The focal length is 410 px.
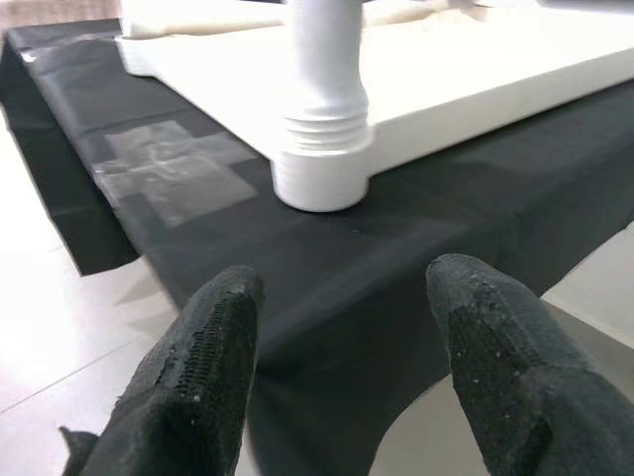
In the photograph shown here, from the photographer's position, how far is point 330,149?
193mm

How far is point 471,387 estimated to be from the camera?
77 millimetres

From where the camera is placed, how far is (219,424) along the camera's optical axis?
65mm

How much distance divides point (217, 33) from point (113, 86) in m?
0.131

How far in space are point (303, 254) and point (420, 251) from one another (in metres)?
0.054

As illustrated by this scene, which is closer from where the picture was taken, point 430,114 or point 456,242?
point 456,242

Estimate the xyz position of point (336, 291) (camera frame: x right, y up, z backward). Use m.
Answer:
(0.006, -0.021, -0.167)

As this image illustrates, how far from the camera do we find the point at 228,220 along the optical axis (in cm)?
20.5

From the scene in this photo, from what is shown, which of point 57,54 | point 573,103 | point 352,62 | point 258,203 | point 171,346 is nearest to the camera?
point 171,346

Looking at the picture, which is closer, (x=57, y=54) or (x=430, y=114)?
(x=430, y=114)

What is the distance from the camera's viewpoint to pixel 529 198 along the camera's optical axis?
0.743ft

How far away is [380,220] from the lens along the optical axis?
20.3 cm

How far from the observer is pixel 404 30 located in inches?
19.17

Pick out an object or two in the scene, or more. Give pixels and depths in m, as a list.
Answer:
- black cloth [199, 258]: 0.181 m

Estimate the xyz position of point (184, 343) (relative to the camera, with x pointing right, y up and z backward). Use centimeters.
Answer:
(-2.4, -1.8, -6.8)

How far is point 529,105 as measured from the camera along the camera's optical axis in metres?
0.304

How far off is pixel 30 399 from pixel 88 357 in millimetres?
130

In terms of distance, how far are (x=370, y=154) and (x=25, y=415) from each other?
3.193 feet
